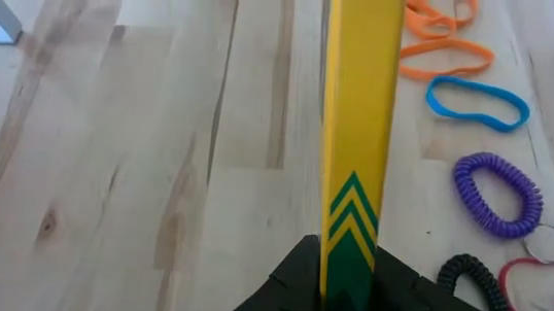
Q: The ribbed purple coil at (506,230) — depth?
[A] 10 cm
[B] 5 cm
[C] 19 cm
[D] 36 cm
A: C
Q: How wide is the ribbed purple coil at (506,230), for grasping purposes?
[A] 26 cm
[B] 3 cm
[C] 6 cm
[D] 12 cm
A: C
